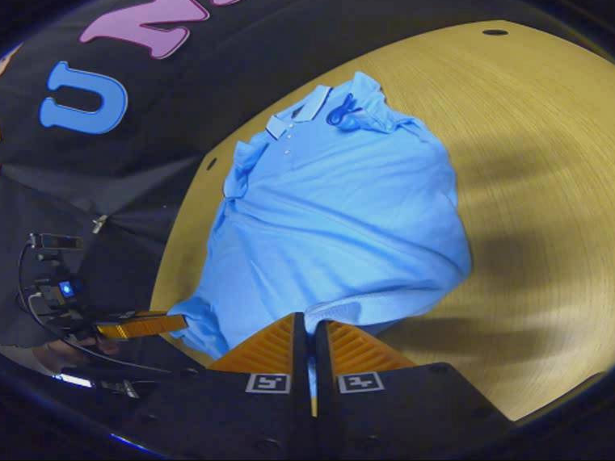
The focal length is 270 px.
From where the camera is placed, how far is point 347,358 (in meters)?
0.096

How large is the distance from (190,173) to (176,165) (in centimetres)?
6.2

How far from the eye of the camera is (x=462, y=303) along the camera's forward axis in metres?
0.160

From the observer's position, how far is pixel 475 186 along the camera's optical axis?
0.189 metres

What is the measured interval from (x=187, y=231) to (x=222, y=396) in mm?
683

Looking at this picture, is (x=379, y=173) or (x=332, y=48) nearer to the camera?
(x=379, y=173)

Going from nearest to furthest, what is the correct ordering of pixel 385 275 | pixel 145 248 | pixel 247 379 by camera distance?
pixel 247 379, pixel 385 275, pixel 145 248

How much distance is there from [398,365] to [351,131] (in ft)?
1.112

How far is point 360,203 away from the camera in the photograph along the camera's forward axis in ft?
0.904

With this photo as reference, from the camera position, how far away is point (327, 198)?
12.40 inches

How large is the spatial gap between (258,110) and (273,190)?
45.3cm

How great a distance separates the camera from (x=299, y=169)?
15.11 inches

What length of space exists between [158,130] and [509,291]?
2.813ft

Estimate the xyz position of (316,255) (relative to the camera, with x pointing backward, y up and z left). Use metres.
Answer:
(-0.274, -0.030, -0.010)

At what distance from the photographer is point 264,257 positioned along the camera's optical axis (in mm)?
333

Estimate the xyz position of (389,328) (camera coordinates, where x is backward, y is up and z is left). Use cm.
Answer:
(-18.8, -9.1, -6.6)

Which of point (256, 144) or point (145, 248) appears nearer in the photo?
point (256, 144)

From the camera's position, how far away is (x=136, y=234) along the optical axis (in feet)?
3.038

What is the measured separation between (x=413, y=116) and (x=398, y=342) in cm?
28.9

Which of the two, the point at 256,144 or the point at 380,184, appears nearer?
the point at 380,184

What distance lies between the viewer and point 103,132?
1.760 ft

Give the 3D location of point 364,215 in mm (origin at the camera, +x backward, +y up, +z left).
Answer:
(-263, 18, -60)

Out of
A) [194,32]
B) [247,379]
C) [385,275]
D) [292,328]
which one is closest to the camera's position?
[247,379]
